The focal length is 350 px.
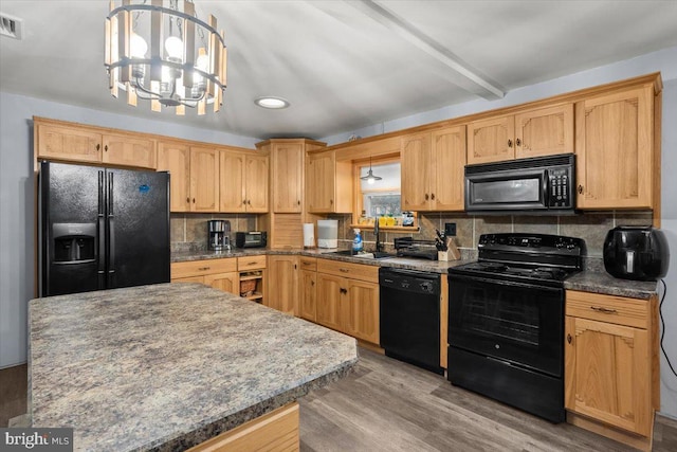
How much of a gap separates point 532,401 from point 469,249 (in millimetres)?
1358

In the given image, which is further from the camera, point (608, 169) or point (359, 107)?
point (359, 107)

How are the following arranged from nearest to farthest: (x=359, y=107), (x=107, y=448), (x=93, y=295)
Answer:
(x=107, y=448), (x=93, y=295), (x=359, y=107)

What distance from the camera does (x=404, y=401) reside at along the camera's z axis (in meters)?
2.47

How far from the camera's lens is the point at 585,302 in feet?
6.81

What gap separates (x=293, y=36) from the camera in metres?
2.11

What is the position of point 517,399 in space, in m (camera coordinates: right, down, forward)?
(1.20, 1.16, 2.31)

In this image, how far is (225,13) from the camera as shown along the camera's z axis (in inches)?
73.4

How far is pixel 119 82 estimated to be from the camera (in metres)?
1.37

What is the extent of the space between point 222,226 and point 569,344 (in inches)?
142

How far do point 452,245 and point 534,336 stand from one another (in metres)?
1.12

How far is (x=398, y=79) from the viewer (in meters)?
2.79

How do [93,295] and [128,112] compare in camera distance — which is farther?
[128,112]

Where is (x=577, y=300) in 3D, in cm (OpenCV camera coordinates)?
(145, 45, 210)

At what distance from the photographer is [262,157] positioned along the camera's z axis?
4.49 metres

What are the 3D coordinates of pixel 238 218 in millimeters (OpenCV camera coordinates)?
(-1320, -98, 4566)

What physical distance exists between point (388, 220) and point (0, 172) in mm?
3686

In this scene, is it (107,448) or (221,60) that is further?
(221,60)

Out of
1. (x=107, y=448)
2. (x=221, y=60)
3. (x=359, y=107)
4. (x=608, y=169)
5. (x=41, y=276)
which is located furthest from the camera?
(x=359, y=107)

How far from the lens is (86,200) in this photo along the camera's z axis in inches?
113

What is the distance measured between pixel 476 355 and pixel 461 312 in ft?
1.02

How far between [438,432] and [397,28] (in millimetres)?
2393

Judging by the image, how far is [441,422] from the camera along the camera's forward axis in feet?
7.24
